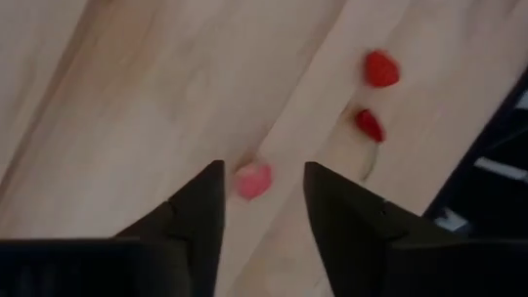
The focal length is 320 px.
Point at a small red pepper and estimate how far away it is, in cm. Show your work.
Pixel: (367, 122)
Endpoints: (358, 113), (384, 139)
Apparent size = √((384 - 358)² + (139 - 113)²) = 37 px
Real size ≈ 2.9 cm
Depth = focal length × real size / apparent size = 320 × 2.9 / 37 = 25.1 cm
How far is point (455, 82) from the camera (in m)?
0.270
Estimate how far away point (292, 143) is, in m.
0.238
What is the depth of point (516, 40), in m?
0.277
